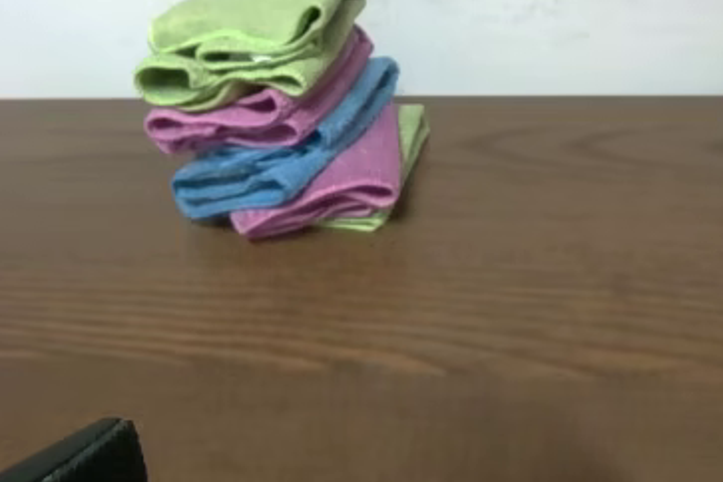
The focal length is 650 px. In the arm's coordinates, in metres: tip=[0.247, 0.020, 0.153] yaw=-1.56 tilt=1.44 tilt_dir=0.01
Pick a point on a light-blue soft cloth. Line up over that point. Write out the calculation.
Light-blue soft cloth: pixel (241, 174)
Going straight down, the gripper lands: below the image
Offset right in the image: about -0.124 m
Offset up in the image: about 0.294 m
Image right, in the arm's axes = (cos(yaw), sin(yaw)) = (cos(-1.56), sin(-1.56)) = (0.011, -1.000)
Image up, in the arm's axes = (-sin(yaw), cos(yaw)) = (1.000, 0.011)
Move = offset right * image right + offset up * image up = -0.124 * (0.011, -1.000) + 0.294 * (1.000, 0.011) = (0.293, 0.127) m
Goal = tip + move = (0.247, 0.020) + (0.293, 0.127) = (0.540, 0.147) m
Length of the move = sqrt(0.293^2 + 0.127^2) = 0.319 m
Already lined up (within 0.02 m)? 0.319 >= 0.02, so no
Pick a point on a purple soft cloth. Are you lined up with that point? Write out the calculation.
Purple soft cloth: pixel (261, 114)
Going straight down, the gripper lands: below the image
Offset right in the image: about -0.108 m
Offset up in the image: about 0.307 m
Image right, in the arm's axes = (cos(yaw), sin(yaw)) = (cos(-1.56), sin(-1.56)) = (0.011, -1.000)
Image up, in the arm's axes = (-sin(yaw), cos(yaw)) = (1.000, 0.011)
Move = offset right * image right + offset up * image up = -0.108 * (0.011, -1.000) + 0.307 * (1.000, 0.011) = (0.306, 0.111) m
Goal = tip + move = (0.247, 0.020) + (0.306, 0.111) = (0.553, 0.131) m
Length of the move = sqrt(0.306^2 + 0.111^2) = 0.326 m
Lined up (within 0.02 m)? 0.326 >= 0.02, so no
